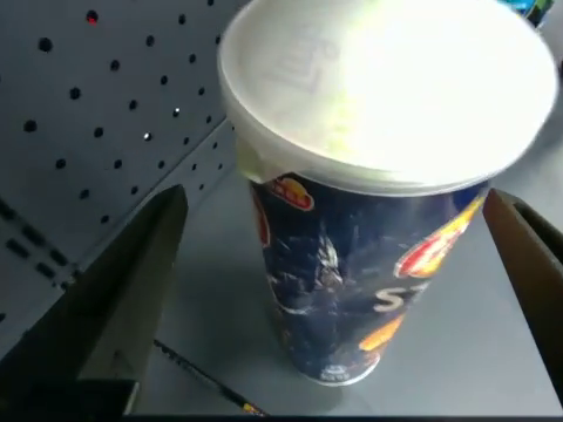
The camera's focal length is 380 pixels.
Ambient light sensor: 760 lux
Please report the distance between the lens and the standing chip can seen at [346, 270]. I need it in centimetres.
10.3 centimeters
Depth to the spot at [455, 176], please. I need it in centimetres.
7.3 centimeters
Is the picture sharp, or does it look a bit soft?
A bit soft and blurry
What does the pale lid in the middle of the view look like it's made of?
The lid looks like it's made of translucent plastic.
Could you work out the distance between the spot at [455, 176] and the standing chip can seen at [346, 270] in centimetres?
4.1 centimeters
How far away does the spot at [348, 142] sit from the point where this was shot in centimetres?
7.1 centimeters
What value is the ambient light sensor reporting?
The ambient light sensor is reporting 760 lux.
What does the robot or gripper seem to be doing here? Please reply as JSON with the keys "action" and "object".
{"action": "reaching to grasp", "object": "lidded snack can"}
